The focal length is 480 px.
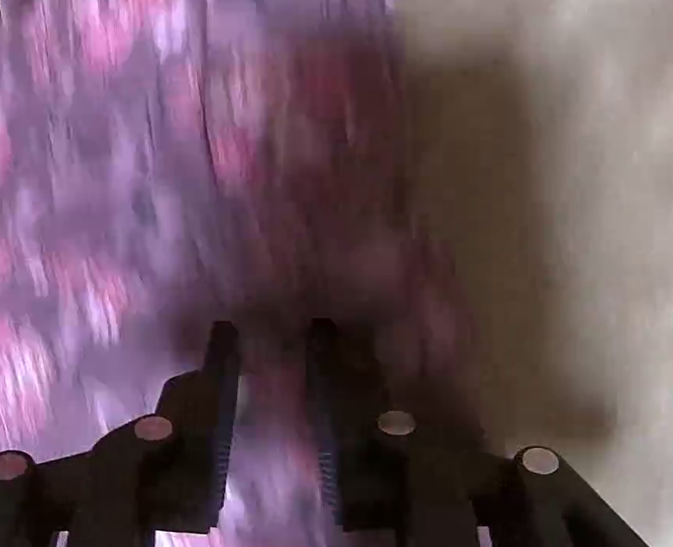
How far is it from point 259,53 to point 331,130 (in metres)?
0.042

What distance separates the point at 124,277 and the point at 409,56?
119 millimetres

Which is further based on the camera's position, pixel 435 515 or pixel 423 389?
pixel 423 389

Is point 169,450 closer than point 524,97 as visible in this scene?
Yes

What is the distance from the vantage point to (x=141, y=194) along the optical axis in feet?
0.514

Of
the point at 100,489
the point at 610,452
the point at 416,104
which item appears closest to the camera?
the point at 100,489

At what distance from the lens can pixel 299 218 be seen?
137mm

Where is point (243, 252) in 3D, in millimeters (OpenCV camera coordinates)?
(-28, -6, 141)

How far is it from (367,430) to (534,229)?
0.217 ft

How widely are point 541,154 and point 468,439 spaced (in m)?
0.074

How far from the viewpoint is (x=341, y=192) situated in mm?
135

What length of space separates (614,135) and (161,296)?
14.3cm

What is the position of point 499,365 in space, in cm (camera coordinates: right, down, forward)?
(4.0, 2.3, 11.2)

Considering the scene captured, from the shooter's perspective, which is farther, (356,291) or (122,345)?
(122,345)

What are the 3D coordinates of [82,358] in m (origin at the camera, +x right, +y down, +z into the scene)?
(-0.091, 0.034, 0.155)

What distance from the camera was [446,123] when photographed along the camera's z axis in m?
0.127

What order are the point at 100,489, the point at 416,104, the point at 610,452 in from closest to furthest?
the point at 100,489, the point at 610,452, the point at 416,104

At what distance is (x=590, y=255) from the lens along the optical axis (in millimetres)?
108

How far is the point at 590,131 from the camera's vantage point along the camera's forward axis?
4.36 inches

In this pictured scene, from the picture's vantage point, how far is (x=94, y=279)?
15.9 cm

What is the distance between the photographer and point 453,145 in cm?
12.5

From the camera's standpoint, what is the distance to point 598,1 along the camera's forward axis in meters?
0.112

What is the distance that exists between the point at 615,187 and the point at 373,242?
6.8 centimetres
